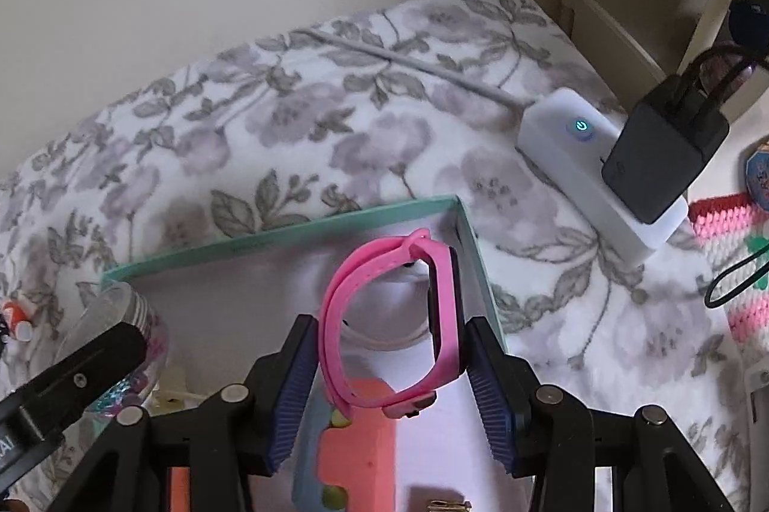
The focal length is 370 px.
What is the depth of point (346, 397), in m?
0.111
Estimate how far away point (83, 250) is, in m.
0.236
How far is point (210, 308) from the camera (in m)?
0.199
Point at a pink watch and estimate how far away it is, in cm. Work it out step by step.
Position in the image: (382, 254)
Opposite edges: (319, 323), (462, 323)
Span in the image = 462 - 319 = 143 px
Physical span ≈ 4.6 cm
Distance from the camera = focal length × physical span / span in the image = 370 × 4.6 / 143 = 11.9 cm
